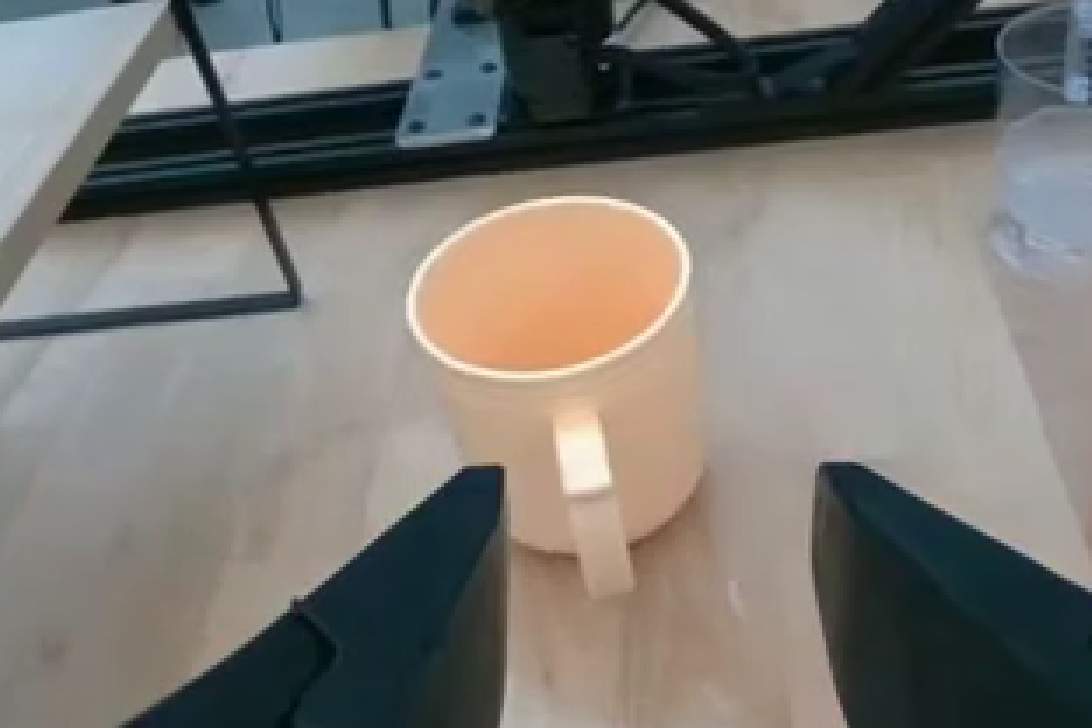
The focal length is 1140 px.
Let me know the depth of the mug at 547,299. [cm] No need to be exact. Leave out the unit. 38
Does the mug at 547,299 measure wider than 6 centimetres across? yes
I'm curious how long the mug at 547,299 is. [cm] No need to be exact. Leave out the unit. 11
